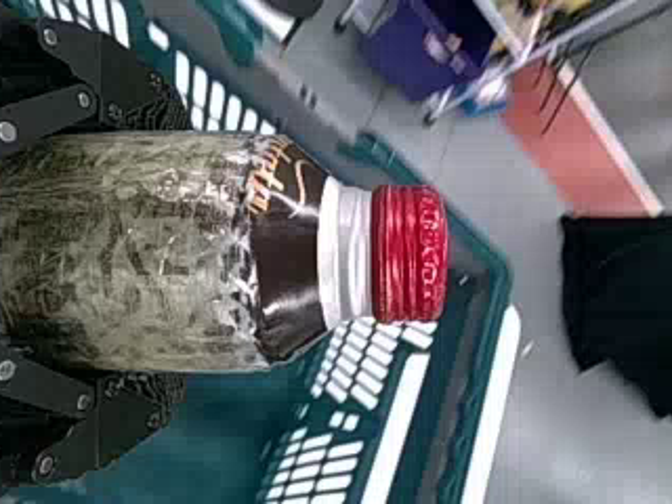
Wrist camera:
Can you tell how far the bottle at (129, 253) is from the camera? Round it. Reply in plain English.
Looking through the camera, the bottle at (129, 253) is about 5 inches away.
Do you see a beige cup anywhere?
No
